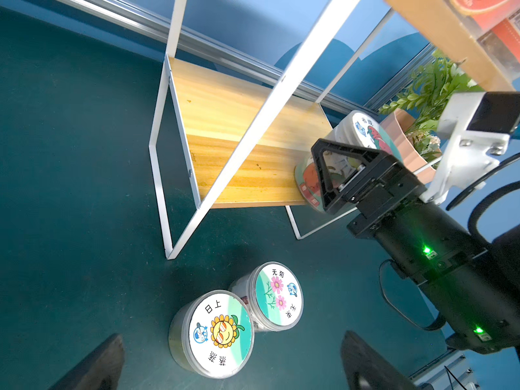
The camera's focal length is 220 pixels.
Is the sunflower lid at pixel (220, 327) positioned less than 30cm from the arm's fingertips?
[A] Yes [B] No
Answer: A
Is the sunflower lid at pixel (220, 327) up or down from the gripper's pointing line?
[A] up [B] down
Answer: B
